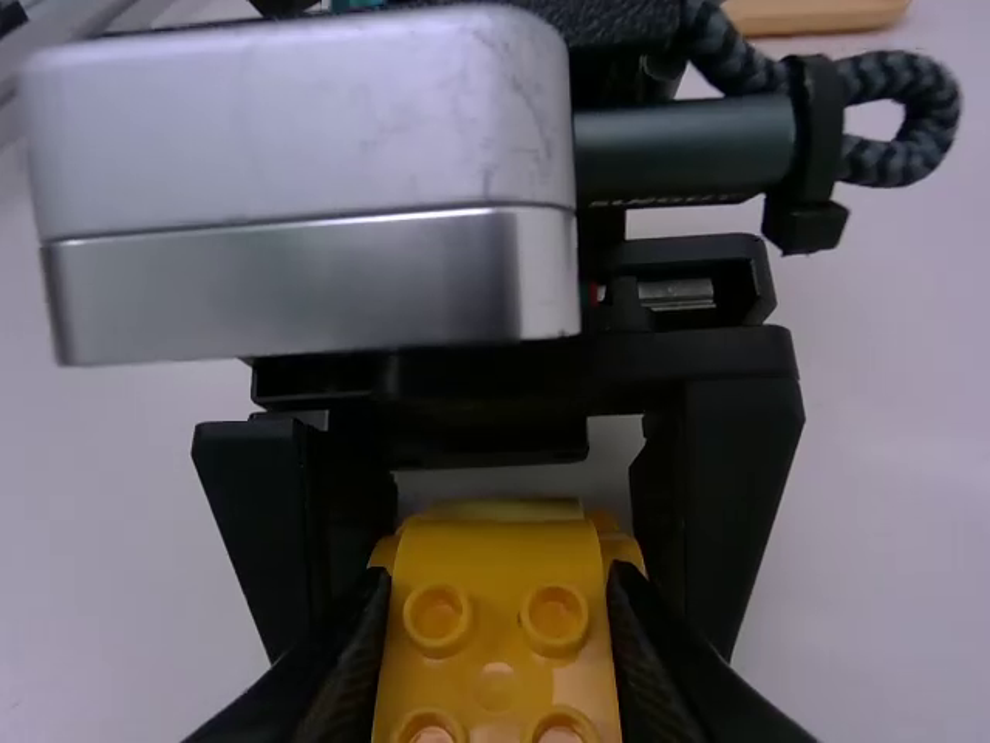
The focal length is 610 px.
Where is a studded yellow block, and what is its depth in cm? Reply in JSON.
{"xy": [497, 643], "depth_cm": 8.5}
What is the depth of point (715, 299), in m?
0.114
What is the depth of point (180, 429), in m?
0.190
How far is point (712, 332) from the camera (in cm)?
9.5
